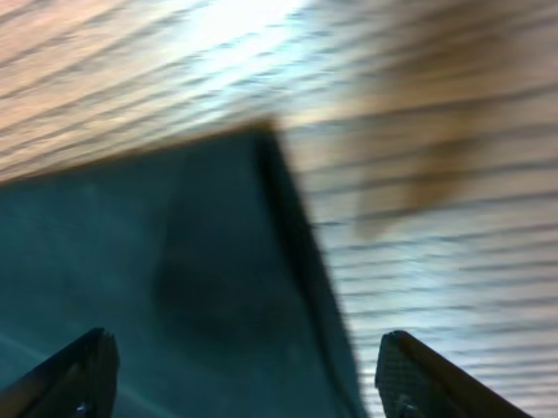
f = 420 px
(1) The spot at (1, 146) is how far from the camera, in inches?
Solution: Looks like 5 in.
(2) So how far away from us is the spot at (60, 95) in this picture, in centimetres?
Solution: 12 cm or so.
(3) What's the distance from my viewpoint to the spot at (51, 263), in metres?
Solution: Depth: 0.14 m.
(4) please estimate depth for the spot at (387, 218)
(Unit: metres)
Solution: The spot at (387, 218) sits about 0.12 m away.
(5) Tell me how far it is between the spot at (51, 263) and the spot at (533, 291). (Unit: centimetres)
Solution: Close to 15 cm.
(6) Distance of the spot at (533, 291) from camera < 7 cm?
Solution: nope
